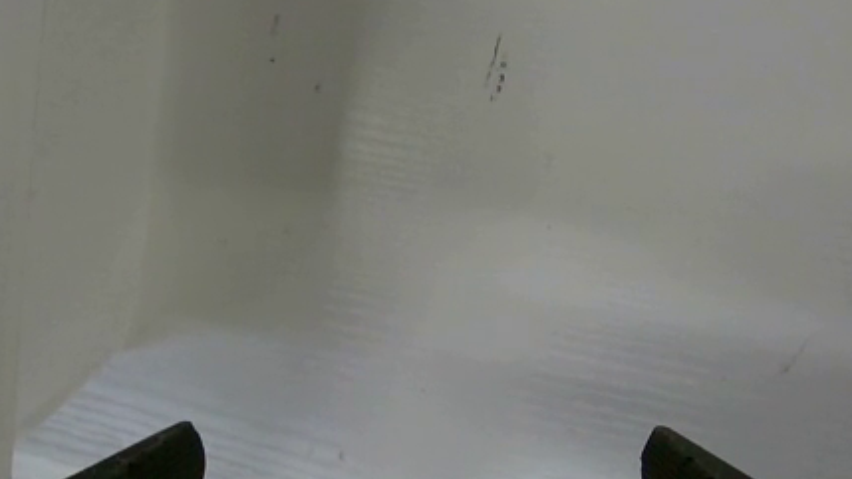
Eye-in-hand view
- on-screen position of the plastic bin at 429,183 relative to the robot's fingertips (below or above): above
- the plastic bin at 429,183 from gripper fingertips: 0.121 m
